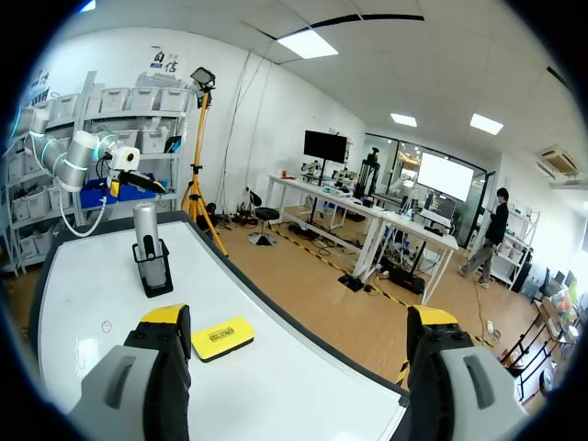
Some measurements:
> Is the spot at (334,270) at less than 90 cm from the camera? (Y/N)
N
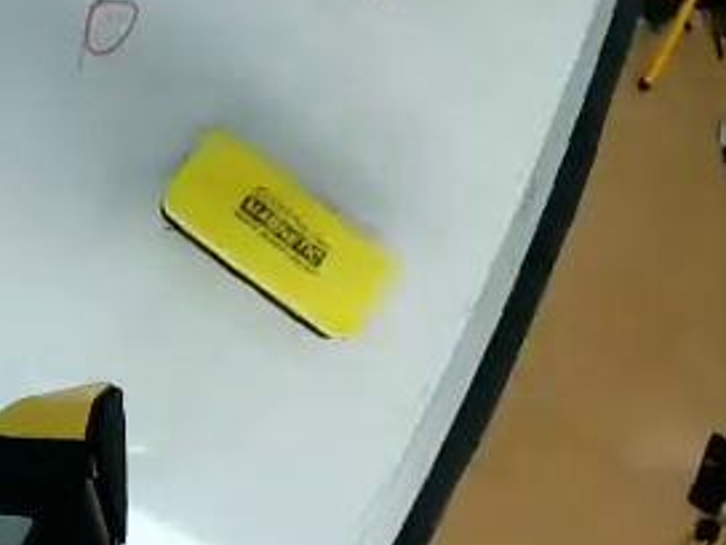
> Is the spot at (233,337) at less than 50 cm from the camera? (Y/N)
Y
